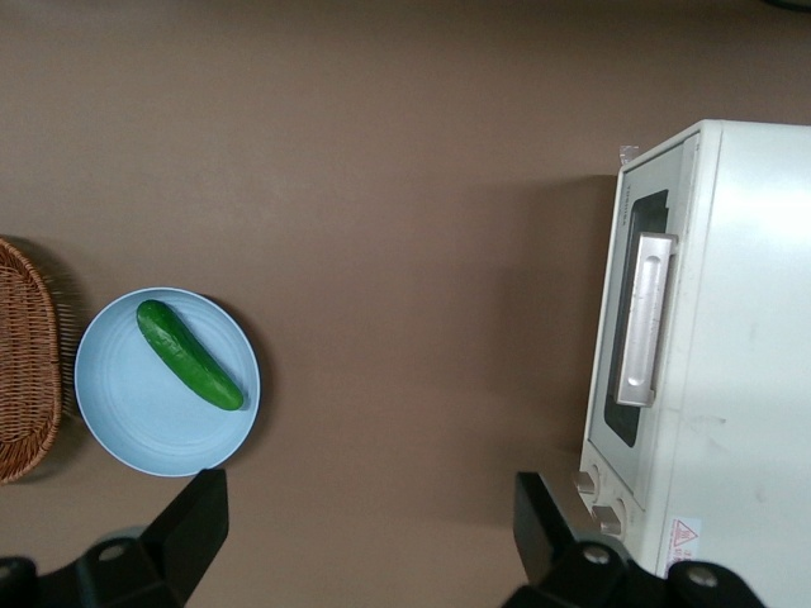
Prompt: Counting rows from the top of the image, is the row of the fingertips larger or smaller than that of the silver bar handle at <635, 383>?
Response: larger

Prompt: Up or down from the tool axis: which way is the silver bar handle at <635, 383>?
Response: down

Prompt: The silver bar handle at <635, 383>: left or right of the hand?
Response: right

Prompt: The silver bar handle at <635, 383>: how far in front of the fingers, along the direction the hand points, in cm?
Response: 21.9

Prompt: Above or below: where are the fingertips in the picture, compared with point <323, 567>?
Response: above

